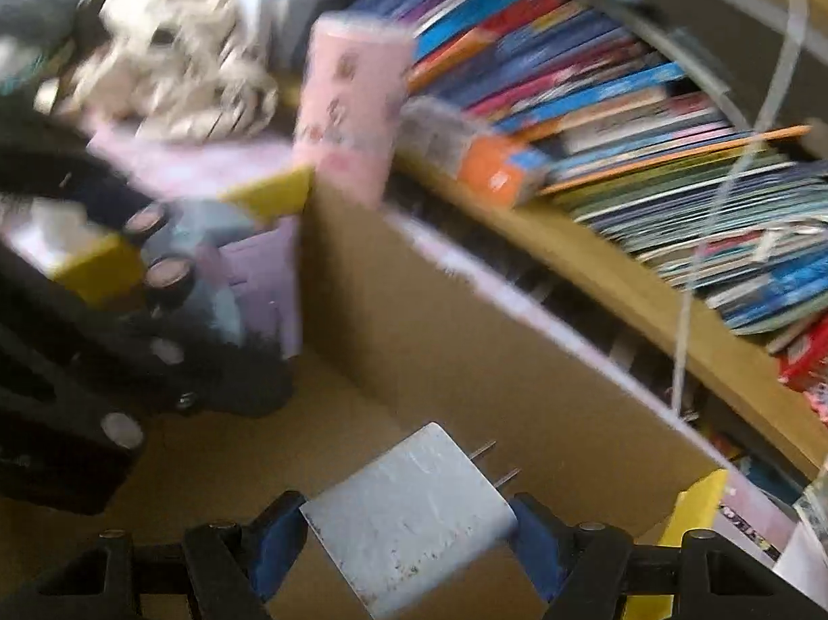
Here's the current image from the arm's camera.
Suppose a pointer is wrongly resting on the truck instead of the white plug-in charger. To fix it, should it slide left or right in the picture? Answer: right
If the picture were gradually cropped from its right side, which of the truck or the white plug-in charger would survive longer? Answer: the truck
